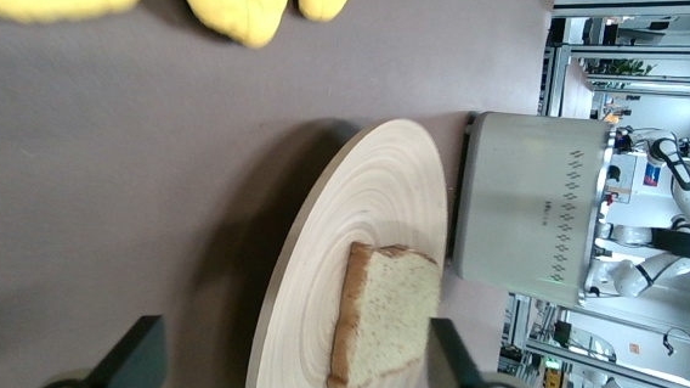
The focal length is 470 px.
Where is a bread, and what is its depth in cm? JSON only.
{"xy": [389, 316], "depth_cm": 39.5}
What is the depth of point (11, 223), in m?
0.165
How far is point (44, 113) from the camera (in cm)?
16.9
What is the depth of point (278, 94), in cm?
28.4
